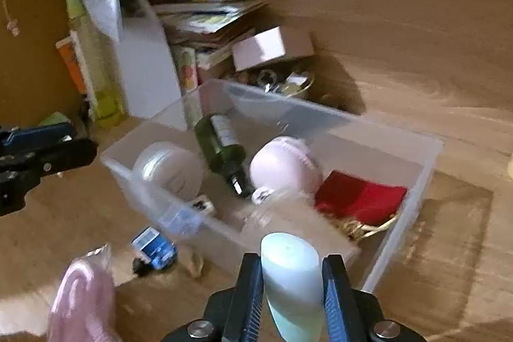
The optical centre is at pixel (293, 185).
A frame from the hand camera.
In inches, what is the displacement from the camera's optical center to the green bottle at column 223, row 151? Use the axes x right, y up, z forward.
(-2.5, 1.2, 12.6)

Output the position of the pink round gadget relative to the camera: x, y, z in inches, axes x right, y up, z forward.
(-0.2, 0.6, 10.8)

